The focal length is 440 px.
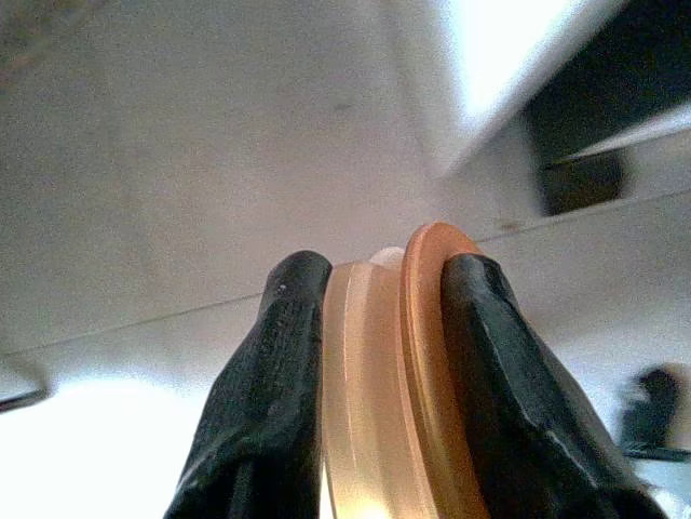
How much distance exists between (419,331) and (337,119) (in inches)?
23.73

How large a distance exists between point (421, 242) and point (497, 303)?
0.03 m

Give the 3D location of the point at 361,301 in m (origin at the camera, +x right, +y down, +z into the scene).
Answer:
(0.002, 0.009, 0.092)

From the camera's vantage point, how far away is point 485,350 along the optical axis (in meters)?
0.07

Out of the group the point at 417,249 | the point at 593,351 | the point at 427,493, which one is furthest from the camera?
the point at 593,351

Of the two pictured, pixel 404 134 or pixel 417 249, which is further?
pixel 404 134

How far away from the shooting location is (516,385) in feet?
0.20

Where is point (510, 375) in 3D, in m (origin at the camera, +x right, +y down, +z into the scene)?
(0.023, 0.017, 0.063)

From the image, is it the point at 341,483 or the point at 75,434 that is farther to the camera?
the point at 75,434

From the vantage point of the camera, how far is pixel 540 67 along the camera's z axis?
0.710ft

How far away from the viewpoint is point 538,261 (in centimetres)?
62.4

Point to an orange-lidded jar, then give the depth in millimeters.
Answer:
[400, 389], 80 millimeters

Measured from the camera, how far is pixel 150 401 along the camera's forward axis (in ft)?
2.37

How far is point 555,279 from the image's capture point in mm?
624

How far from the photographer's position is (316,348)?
2.84 inches

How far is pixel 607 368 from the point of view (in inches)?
24.49

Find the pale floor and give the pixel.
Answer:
(194, 141)

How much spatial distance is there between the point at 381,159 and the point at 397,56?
5.81 inches

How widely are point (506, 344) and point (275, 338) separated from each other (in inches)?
1.43
